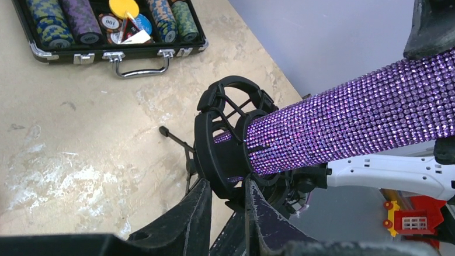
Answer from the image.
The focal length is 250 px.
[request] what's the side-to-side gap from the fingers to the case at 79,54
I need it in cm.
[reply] Maybe 23.8cm to the left.
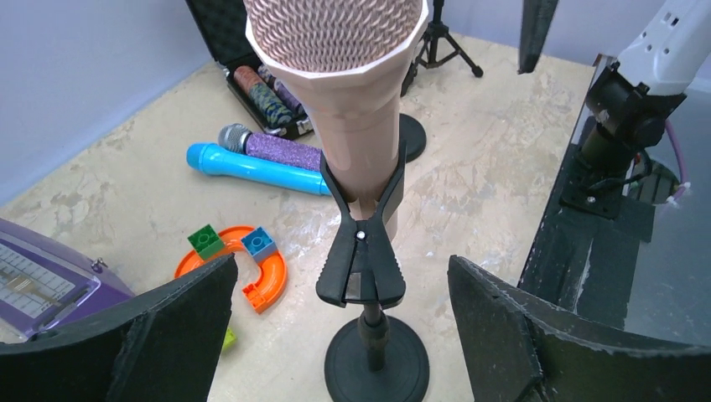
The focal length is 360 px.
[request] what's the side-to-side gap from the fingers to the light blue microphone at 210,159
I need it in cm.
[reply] Maybe 21.2cm to the left.
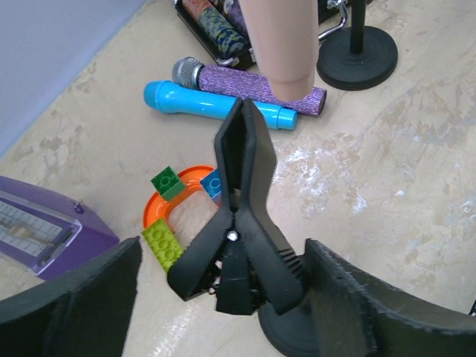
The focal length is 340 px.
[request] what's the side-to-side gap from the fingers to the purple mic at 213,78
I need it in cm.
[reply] Maybe 3.0cm to the left.
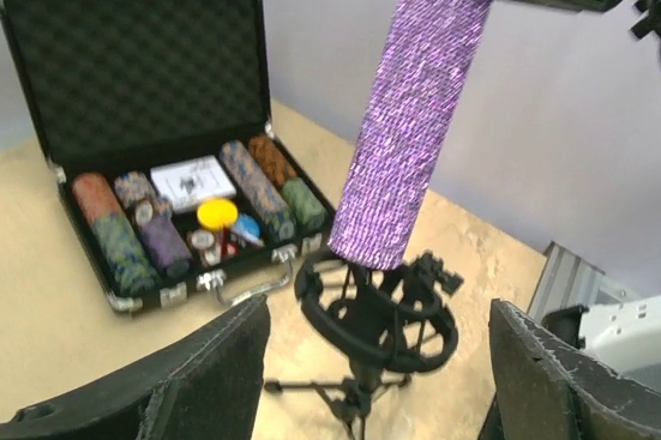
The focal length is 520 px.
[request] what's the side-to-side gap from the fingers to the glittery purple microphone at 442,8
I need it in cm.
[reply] Maybe 2.3cm to the right.
